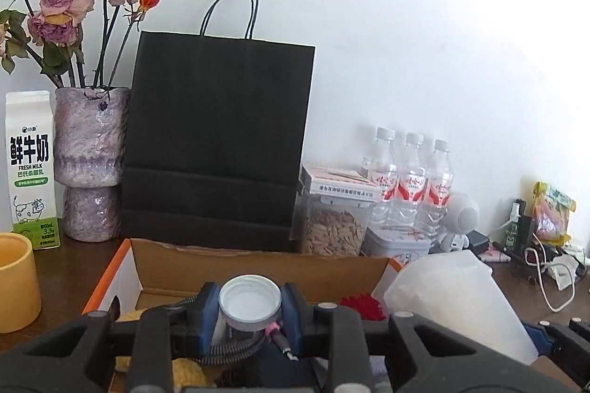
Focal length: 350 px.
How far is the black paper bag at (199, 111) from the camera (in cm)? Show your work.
True span ≈ 24.6 cm
Edge pixels: (131, 102), (305, 125)
Span in pixels = √((305 - 131)² + (125 - 102)²) = 176 px
Distance from the camera = focal length · true span / span in pixels = 350 · 24.6 / 176 = 48.9 cm
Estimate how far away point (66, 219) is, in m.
0.513
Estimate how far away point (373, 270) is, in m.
0.420
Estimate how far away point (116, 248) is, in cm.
50.7
